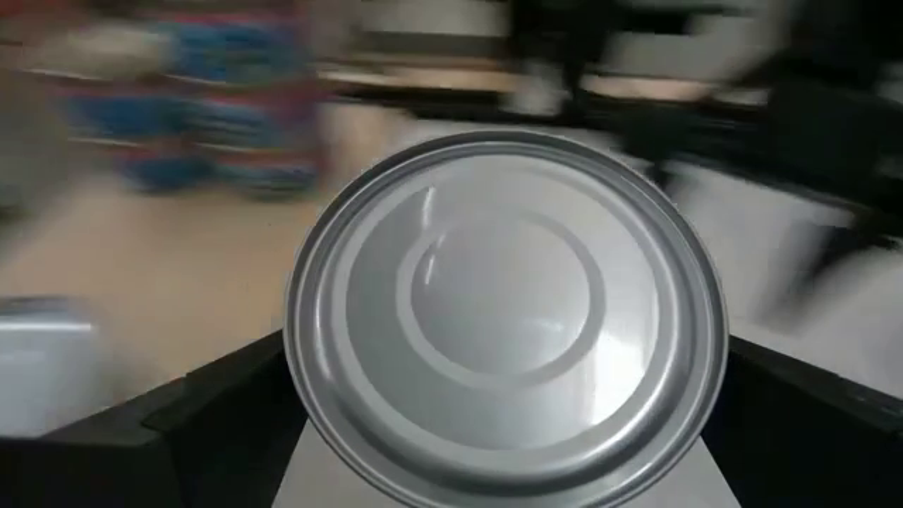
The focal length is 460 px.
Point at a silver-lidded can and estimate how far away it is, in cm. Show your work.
Location: (505, 318)
Opposite edges: (287, 319), (725, 319)
Span in pixels = 725 - 287 = 438 px
Actual span: about 8.3 cm
Distance from the camera = focal length * actual span / span in pixels = 460 * 8.3 / 438 = 8.7 cm
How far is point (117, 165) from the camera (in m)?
0.28
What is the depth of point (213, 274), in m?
0.25
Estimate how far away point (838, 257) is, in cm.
24.4
